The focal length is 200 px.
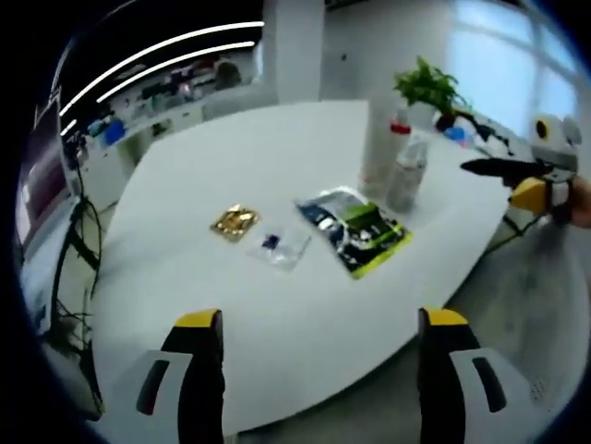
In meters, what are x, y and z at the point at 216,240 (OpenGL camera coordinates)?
(-0.144, -0.018, -0.262)

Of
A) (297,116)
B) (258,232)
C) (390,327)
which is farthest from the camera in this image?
(297,116)

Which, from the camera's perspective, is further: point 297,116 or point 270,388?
point 297,116

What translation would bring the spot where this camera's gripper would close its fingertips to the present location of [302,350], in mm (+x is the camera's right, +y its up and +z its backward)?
(-9, -70, -41)

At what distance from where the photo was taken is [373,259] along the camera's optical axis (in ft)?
0.790

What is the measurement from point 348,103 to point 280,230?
1122 millimetres

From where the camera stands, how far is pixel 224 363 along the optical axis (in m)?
0.148

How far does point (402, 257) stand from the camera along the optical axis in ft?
0.803

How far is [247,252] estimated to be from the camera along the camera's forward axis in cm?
24.8

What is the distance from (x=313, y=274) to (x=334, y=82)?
3422mm

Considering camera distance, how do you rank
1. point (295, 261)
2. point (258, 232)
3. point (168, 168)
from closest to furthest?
1. point (295, 261)
2. point (258, 232)
3. point (168, 168)

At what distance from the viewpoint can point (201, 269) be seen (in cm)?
22.5

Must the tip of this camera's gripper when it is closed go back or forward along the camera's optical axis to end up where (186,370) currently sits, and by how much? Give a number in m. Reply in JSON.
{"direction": "back", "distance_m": 0.074}

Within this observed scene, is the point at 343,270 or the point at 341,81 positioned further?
the point at 341,81

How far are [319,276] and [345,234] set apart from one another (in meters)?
0.073

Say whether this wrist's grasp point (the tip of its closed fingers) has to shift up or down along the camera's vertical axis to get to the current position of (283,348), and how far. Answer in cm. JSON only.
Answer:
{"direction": "down", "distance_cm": 6.9}

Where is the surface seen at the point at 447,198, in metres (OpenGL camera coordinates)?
(0.285, 0.062, -0.347)

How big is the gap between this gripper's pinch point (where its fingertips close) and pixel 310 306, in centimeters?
8.3

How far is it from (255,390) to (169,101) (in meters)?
3.661

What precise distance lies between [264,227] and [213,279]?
10.7 cm

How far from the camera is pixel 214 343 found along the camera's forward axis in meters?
0.072

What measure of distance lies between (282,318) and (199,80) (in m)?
4.857

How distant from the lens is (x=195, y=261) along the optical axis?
234mm

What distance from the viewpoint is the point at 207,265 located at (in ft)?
0.760

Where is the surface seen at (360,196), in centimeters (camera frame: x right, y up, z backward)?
(8.0, 5.4, -33.2)

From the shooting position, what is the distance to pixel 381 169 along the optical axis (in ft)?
0.998
